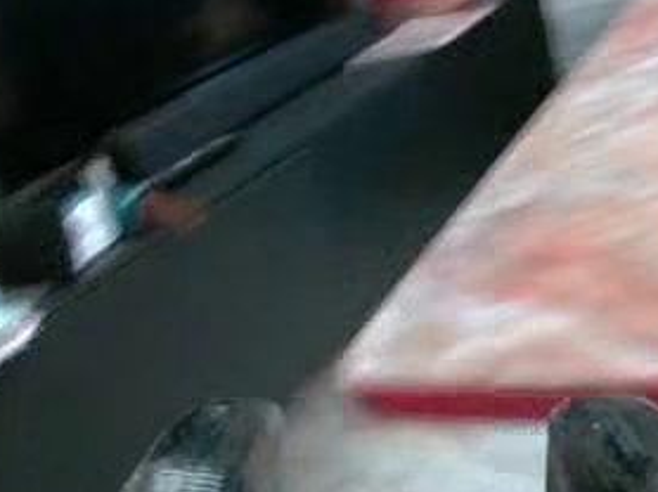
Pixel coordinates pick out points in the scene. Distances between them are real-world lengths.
Measured point to point, the spot at pixel x=559, y=140 and the spot at pixel x=136, y=216 are 28.2 inches apart.
Between the spot at pixel x=474, y=282 and the spot at pixel x=465, y=334, the distance is 1.7 inches.
From the lens, the spot at pixel x=644, y=367 is about 11.7 inches away.
